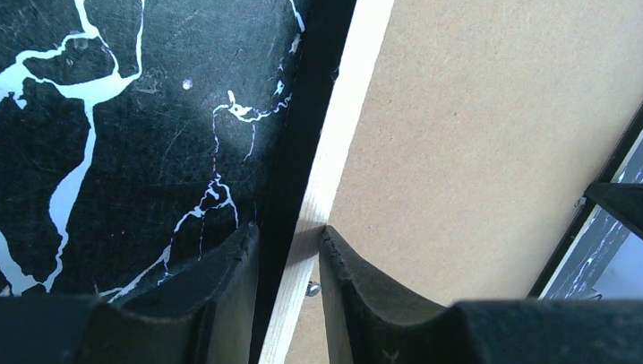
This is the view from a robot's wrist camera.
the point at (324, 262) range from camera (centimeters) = 12
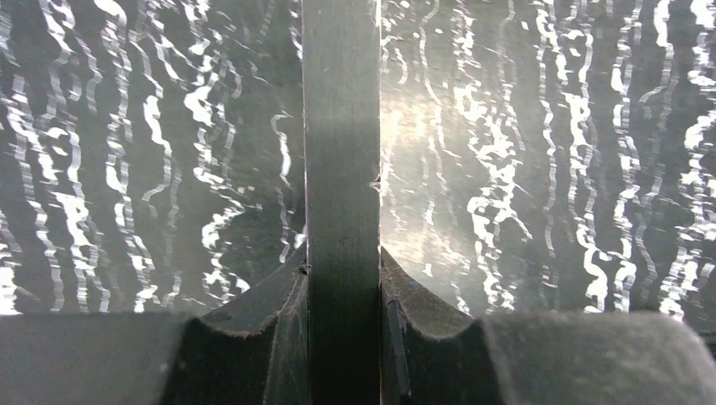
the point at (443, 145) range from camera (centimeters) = 43
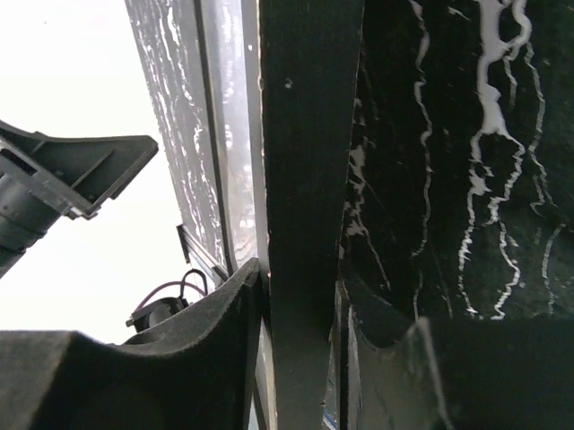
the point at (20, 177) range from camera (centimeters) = 34
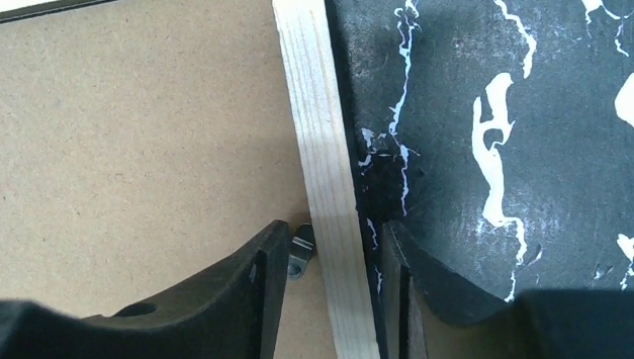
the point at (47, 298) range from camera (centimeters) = 18
